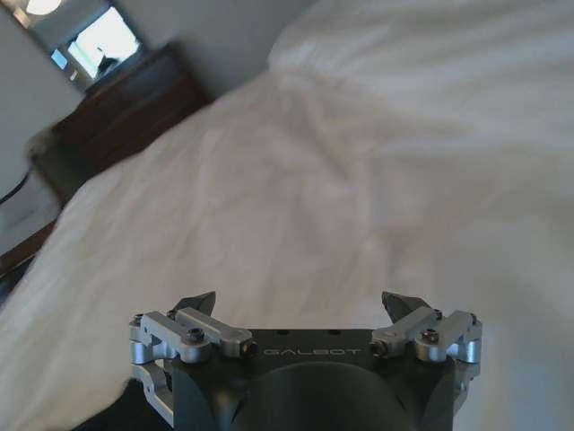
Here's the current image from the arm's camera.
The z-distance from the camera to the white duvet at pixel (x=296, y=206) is 519 millimeters.
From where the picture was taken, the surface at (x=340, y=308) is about 347 millimeters away.
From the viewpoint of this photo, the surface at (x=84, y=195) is 1319 millimeters away.
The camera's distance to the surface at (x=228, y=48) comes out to 3055 millimeters.
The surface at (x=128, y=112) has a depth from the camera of 2721 millimeters.
